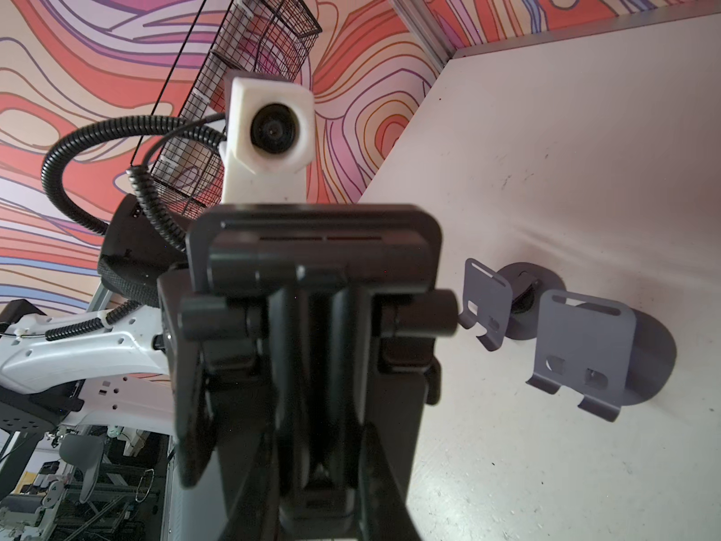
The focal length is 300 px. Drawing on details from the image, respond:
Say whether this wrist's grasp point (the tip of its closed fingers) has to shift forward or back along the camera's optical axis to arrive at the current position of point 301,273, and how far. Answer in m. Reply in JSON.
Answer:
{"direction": "back", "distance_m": 0.026}

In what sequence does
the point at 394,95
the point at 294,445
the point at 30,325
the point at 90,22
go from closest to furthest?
1. the point at 294,445
2. the point at 30,325
3. the point at 90,22
4. the point at 394,95

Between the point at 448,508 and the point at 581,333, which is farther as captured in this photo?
the point at 448,508

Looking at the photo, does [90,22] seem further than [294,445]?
Yes

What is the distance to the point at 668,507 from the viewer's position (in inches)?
9.77

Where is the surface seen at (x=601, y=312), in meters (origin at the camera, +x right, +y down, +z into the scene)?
(0.183, 0.030, 0.259)

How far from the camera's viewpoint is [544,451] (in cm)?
30.6

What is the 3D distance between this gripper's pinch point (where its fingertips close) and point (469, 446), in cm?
31.2

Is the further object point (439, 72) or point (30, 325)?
point (439, 72)

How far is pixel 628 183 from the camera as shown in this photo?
0.351 m

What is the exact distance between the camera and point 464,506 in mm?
329

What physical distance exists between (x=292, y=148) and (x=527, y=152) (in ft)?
1.372

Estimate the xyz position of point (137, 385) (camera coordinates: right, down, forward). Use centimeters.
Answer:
(-30.1, 14.5, 37.2)

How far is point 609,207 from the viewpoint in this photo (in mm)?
355

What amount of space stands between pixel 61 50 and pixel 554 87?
2.492ft

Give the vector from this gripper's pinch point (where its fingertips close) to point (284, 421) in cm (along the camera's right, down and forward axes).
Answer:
(-0.8, -1.4, -1.9)

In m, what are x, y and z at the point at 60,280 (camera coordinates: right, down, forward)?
(-0.625, 0.019, 0.554)

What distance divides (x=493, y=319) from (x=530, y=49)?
1.457ft

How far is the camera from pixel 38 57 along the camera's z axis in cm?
42.1

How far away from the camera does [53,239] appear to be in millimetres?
522

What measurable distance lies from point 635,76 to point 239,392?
1.722 ft

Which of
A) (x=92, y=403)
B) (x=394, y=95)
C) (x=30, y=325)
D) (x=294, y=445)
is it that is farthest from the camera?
(x=394, y=95)

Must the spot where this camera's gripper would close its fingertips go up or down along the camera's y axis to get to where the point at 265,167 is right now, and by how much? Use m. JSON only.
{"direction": "up", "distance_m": 0.095}

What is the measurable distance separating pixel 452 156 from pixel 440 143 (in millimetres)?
53

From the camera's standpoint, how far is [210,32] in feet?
1.640

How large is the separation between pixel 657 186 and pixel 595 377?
0.642 feet

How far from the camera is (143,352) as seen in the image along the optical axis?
0.248 m
